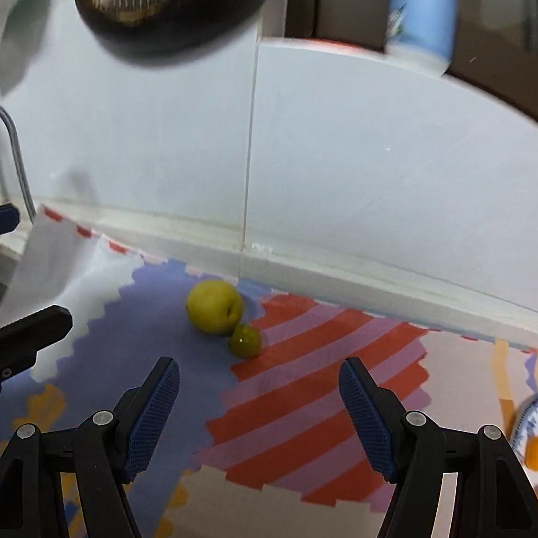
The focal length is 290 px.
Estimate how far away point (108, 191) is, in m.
0.31
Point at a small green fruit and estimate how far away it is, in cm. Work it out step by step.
Location: (245, 343)
Endpoints: (238, 357), (253, 326)
Apparent size = √((253 − 238)² + (357 − 326)²) = 34 px
True size ≈ 2.9 cm
Depth = focal length × true size ÷ apparent size = 290 × 2.9 ÷ 34 = 24.7 cm
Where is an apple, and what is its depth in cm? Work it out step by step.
Location: (214, 305)
Endpoints: (188, 294), (239, 319)
Apparent size = √((239 − 188)² + (319 − 294)²) = 57 px
True size ≈ 4.9 cm
Depth = focal length × true size ÷ apparent size = 290 × 4.9 ÷ 57 = 24.9 cm
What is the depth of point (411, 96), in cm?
16.4
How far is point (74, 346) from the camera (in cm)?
22.9
